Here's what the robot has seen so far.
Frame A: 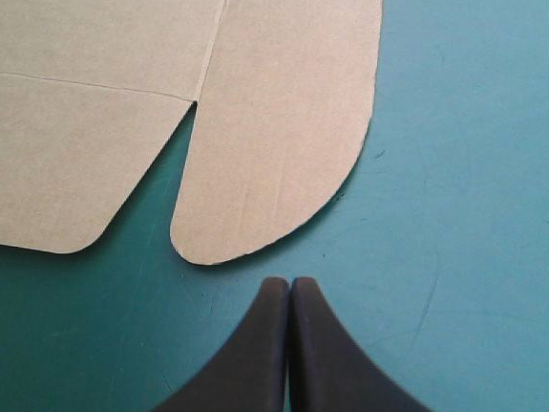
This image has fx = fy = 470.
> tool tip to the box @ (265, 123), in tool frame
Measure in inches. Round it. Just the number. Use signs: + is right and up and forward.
+0, +1, +6
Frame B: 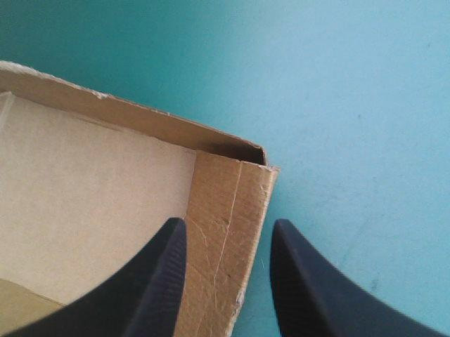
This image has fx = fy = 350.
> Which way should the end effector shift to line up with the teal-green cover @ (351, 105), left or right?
right
